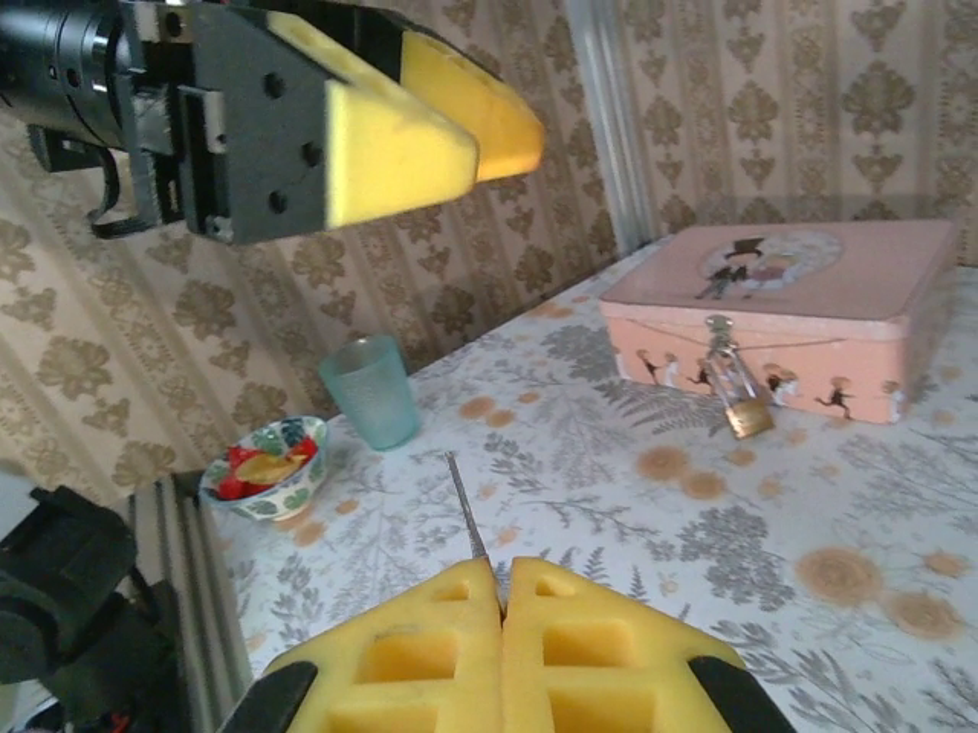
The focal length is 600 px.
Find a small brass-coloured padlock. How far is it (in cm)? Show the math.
Pixel: (749, 416)
Endpoints: (706, 320), (757, 434)
Size in pixels = √((757 − 706)² + (434 − 320)²) = 125 px
Real size ≈ 9.6 cm
Depth = focal length × real size / size in pixels = 600 × 9.6 / 125 = 46.1 cm
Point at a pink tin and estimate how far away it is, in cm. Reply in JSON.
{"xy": [836, 309], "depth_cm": 41.2}
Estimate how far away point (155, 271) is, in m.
0.636
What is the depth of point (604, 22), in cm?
79.2
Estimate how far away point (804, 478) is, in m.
0.402
